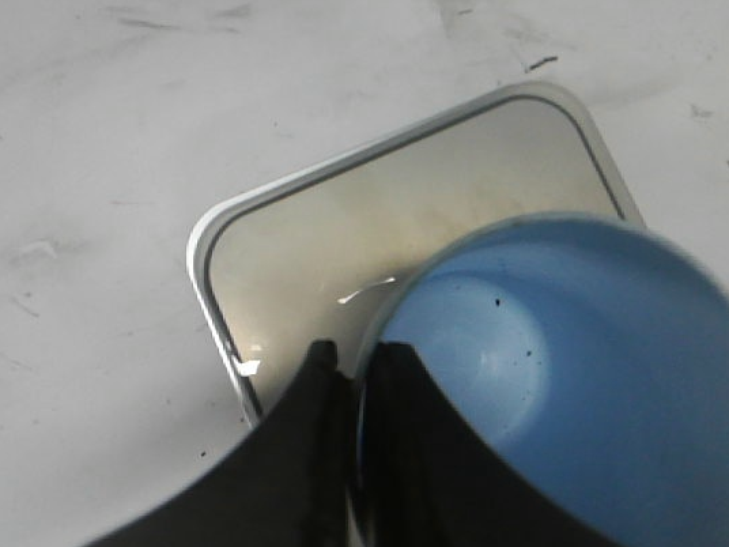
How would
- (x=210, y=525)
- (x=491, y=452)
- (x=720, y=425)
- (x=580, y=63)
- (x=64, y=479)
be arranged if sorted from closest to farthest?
(x=210, y=525), (x=491, y=452), (x=720, y=425), (x=64, y=479), (x=580, y=63)

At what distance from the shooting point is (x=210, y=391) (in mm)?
240

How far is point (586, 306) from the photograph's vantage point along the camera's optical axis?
6.70 inches

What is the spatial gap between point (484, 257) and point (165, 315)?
4.83 inches

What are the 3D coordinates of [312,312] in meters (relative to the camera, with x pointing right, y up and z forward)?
(-0.016, -0.012, 0.207)

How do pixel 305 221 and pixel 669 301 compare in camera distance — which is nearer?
pixel 669 301

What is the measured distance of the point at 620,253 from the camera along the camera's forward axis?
0.154 m

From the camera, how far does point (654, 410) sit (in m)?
0.157

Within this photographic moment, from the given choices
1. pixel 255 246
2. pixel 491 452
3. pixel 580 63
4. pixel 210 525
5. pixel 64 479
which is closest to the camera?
pixel 210 525

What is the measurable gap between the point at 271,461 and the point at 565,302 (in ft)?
0.374

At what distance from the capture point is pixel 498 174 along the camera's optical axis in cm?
21.7

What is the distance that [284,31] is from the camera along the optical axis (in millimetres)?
255

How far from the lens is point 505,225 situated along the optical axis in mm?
150

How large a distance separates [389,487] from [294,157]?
178mm

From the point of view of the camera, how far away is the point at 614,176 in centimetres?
26.1

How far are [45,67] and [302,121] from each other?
9.6 cm

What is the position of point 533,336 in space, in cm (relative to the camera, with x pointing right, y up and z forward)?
(4.7, -1.8, 18.7)

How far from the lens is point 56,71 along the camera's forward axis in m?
0.246

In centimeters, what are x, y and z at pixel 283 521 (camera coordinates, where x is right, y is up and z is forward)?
(-0.8, -2.4, 6.7)

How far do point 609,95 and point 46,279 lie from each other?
0.737 feet

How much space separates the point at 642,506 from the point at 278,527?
0.113 metres

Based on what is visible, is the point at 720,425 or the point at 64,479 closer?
the point at 720,425

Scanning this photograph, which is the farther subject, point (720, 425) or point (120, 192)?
point (120, 192)
